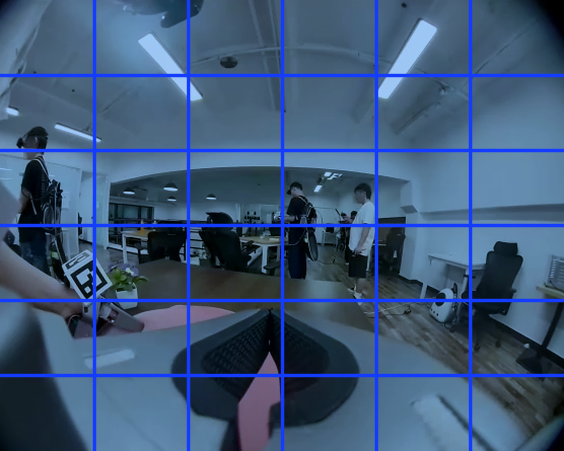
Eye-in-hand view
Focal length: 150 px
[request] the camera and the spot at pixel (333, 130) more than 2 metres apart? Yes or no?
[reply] yes
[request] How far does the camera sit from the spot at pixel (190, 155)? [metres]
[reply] 2.77 metres
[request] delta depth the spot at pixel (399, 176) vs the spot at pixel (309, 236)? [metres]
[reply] 0.36 metres
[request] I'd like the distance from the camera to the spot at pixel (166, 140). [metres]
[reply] 2.78 metres
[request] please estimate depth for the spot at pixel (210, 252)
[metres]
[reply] 2.00 metres
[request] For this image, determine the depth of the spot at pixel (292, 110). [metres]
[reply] 2.62 metres
